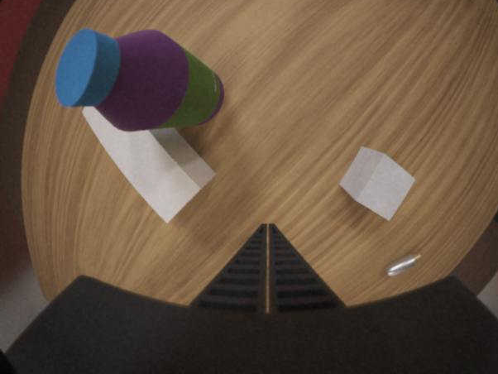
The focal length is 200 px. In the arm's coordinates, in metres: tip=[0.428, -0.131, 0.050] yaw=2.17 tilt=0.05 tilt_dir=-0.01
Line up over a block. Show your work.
Block: pixel (377, 182)
Going straight down, the gripper lands at: (269, 192)
Gap right in the image ≈ 0.083 m
Gap up in the image ≈ 0.023 m
Image right, in the arm's axes = (cos(yaw), sin(yaw)) = (cos(2.17), sin(2.17)) = (-0.564, 0.826)
Image up, in the arm's axes = (-sin(yaw), cos(yaw)) = (-0.826, -0.564)
Move = gap right * image right + gap up * image up = 0.083 * (-0.564, 0.826) + 0.023 * (-0.826, -0.564) = (-0.066, 0.056) m
Target = tip + move = (0.428, -0.131) + (-0.066, 0.056) = (0.362, -0.075) m
Length of the move = sqrt((-0.066)^2 + 0.056^2) = 0.087 m
Lined up before moving (within 0.02 m)? 0.087 >= 0.02, so no
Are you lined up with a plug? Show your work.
Plug: pixel (402, 264)
Going straight down, the gripper lands at: (269, 192)
Gap right in the image ≈ 0.167 m
Gap up in the image ≈ -0.092 m
Image right, in the arm's axes = (cos(yaw), sin(yaw)) = (cos(2.17), sin(2.17)) = (-0.564, 0.826)
Image up, in the arm's axes = (-sin(yaw), cos(yaw)) = (-0.826, -0.564)
Move = gap right * image right + gap up * image up = 0.167 * (-0.564, 0.826) + (-0.092) * (-0.826, -0.564) = (-0.018, 0.190) m
Target = tip + move = (0.428, -0.131) + (-0.018, 0.190) = (0.410, 0.059) m
Length of the move = sqrt((-0.018)^2 + 0.190^2) = 0.191 m
Lined up (within 0.02 m)? 0.191 >= 0.02, so no
